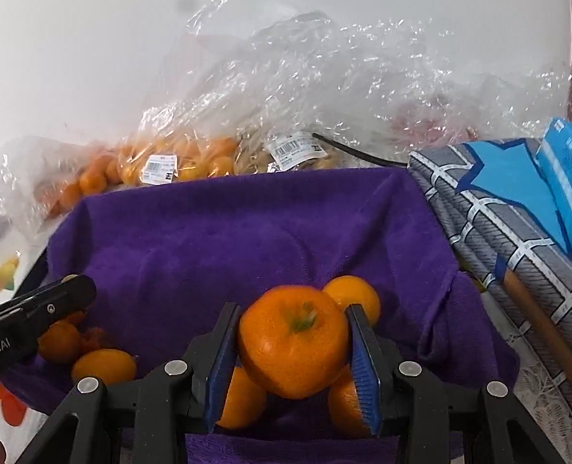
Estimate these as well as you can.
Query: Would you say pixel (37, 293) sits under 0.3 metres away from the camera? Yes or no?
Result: Yes.
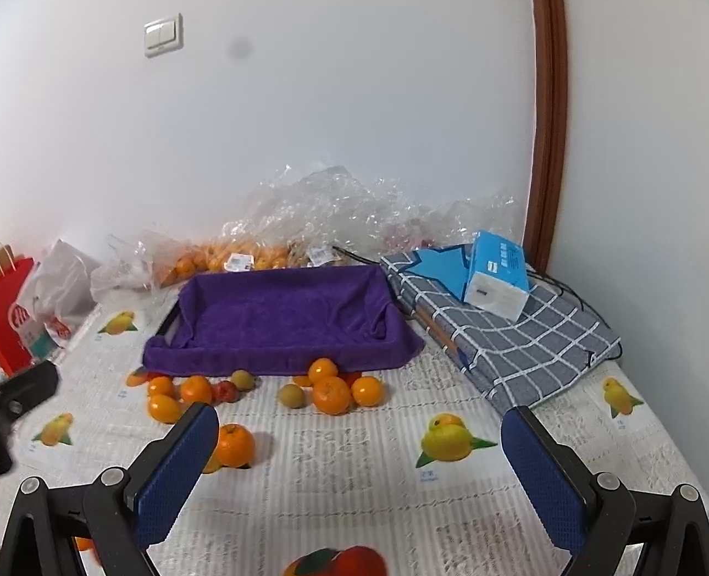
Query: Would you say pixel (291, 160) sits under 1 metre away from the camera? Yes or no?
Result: Yes.
